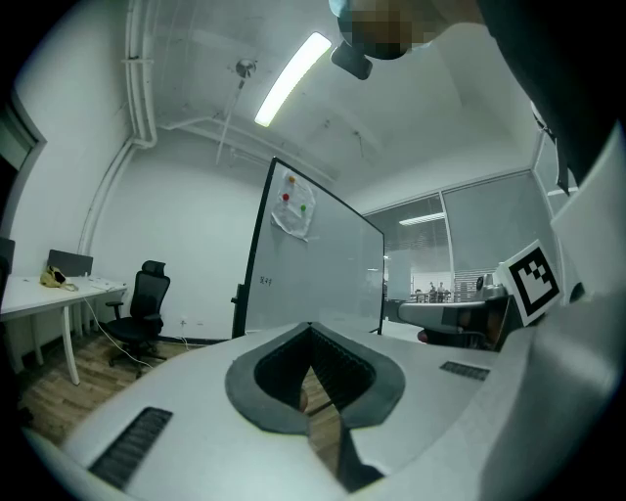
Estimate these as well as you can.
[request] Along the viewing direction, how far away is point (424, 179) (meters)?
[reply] Its depth is about 1.639 meters.
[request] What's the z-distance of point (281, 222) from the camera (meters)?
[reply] Around 0.602 meters.
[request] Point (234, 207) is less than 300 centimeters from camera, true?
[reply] Yes.
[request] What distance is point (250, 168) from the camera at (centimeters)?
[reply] About 252.9 centimeters from the camera.
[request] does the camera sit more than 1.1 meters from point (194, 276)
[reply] Yes.
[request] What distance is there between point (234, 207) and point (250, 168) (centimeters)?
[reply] Best guess: 90.5 centimeters.
